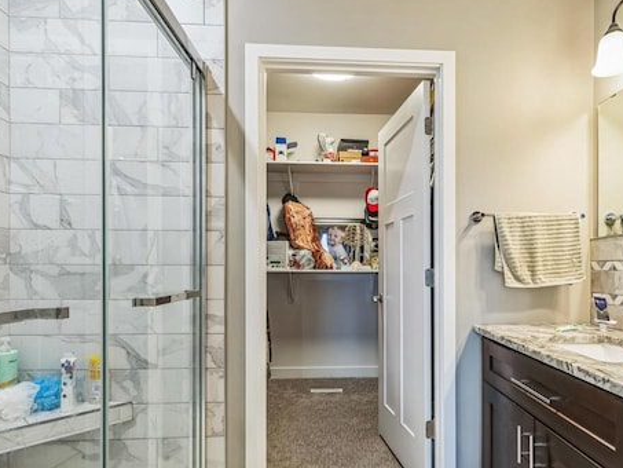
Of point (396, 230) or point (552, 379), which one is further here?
point (396, 230)

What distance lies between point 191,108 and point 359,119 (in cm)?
249

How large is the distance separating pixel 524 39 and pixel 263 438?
87.7 inches

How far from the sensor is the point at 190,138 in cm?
196

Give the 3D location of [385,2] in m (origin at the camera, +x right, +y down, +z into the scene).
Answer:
(0.35, -1.07, 2.04)

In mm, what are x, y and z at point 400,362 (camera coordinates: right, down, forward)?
(512, 731, 2390)

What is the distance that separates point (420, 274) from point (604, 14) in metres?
1.49

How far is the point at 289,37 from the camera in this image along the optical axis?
2.04 metres

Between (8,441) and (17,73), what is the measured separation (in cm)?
145

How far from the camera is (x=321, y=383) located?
3994 mm

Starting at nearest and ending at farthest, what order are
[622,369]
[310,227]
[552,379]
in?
[622,369]
[552,379]
[310,227]

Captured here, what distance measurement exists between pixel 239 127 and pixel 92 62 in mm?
586

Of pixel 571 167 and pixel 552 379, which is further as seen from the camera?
pixel 571 167

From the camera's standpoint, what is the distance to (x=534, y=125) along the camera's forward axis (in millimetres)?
2007

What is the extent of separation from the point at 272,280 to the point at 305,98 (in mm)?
1679

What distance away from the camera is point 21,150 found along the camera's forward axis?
192 cm

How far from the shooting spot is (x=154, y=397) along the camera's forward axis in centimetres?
178

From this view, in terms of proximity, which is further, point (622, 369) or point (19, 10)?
point (19, 10)

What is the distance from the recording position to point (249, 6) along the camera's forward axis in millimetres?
2042

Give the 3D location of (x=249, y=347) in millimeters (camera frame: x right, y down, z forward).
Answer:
(-270, 512, 1963)

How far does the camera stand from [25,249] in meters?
1.87

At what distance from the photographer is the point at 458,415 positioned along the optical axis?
1925 millimetres

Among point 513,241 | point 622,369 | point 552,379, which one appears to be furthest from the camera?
point 513,241
